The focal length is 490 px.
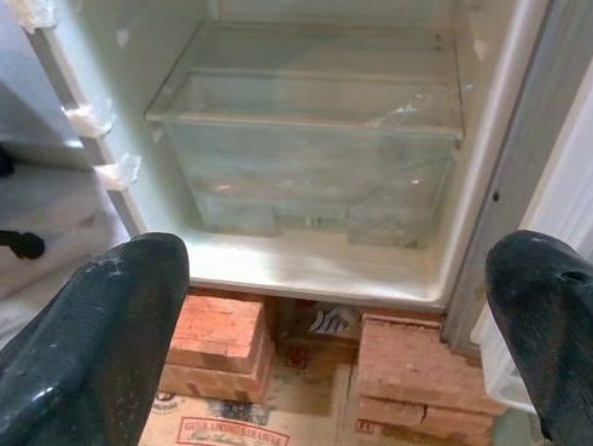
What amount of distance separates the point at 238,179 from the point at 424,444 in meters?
0.49

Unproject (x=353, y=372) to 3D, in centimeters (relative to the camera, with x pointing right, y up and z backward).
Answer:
(9.4, -25.3, -82.4)

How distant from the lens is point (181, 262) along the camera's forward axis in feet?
0.32

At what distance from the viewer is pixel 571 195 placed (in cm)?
32.3

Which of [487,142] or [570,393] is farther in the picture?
[487,142]

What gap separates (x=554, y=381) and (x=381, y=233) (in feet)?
2.03

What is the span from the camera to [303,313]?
0.90 metres

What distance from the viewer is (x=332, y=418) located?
77.9cm

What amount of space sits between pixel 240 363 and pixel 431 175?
1.186ft

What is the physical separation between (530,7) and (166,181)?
0.48 metres

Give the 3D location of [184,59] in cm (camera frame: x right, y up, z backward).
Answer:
(-15.5, 22.3, -67.7)

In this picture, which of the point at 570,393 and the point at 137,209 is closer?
the point at 570,393

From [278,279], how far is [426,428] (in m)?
0.31

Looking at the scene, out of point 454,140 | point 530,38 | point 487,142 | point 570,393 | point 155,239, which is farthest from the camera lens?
point 454,140

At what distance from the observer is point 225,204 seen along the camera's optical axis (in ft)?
2.29

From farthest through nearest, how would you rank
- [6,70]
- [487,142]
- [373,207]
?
[6,70] → [373,207] → [487,142]

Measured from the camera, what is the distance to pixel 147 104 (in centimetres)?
59.7

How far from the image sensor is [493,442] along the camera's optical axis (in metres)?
0.74

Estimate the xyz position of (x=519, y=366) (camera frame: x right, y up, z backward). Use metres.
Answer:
(0.042, -0.027, -0.091)

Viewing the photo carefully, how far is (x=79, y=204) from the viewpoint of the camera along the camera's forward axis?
1.11 metres

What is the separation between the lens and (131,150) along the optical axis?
573mm

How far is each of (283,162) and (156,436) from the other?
48.9 cm

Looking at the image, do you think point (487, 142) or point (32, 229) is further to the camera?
point (32, 229)
